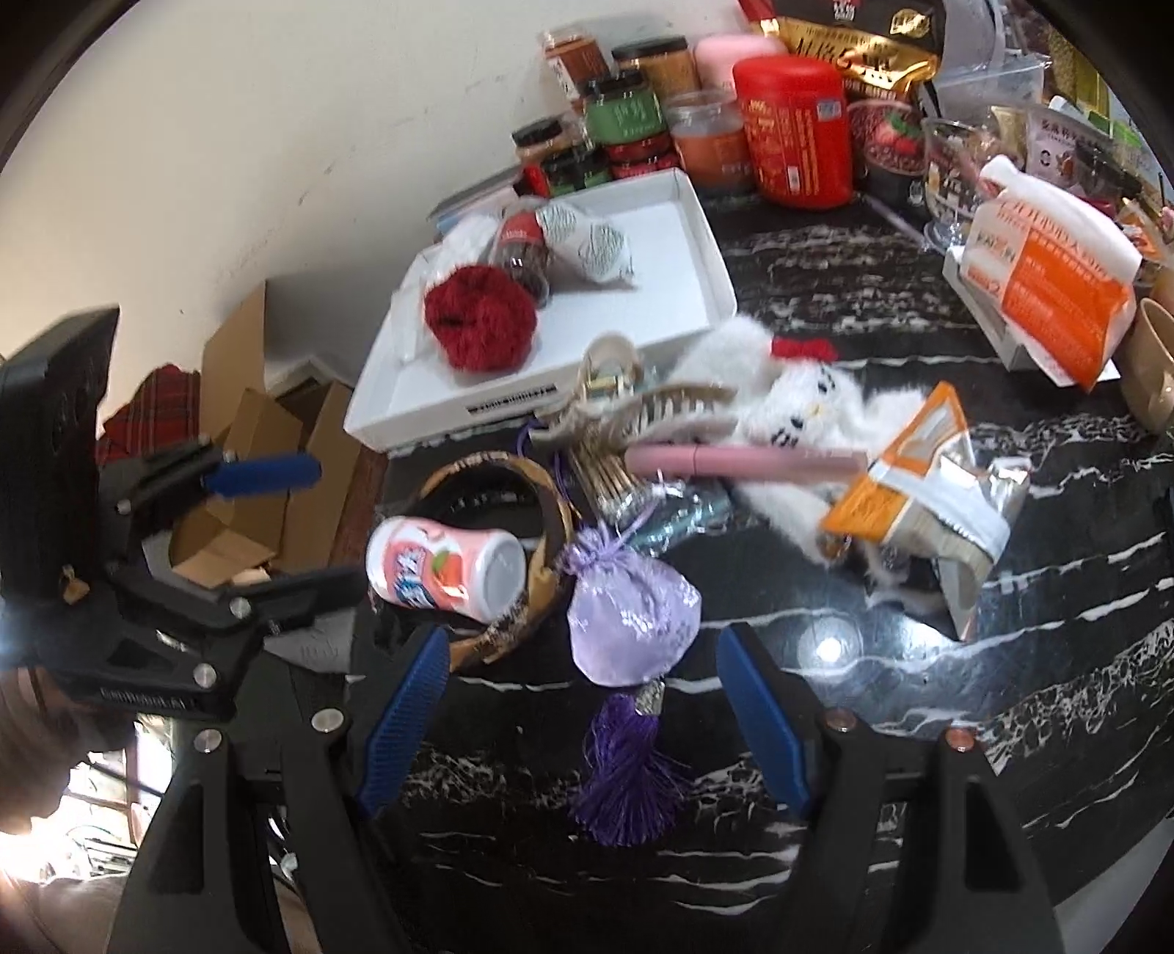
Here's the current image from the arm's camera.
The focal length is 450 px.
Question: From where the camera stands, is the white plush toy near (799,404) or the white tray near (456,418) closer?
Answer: The nearer one is the white plush toy.

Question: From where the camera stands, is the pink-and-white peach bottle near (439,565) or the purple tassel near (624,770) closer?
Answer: The nearer one is the purple tassel.

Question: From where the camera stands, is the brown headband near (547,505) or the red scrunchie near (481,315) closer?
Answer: The nearer one is the brown headband.

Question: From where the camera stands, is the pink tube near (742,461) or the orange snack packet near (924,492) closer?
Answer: The nearer one is the orange snack packet.

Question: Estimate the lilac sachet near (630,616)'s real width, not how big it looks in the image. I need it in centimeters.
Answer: Maybe 6.3 centimeters.

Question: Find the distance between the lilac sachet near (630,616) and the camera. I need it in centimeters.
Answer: Maybe 19.6 centimeters.

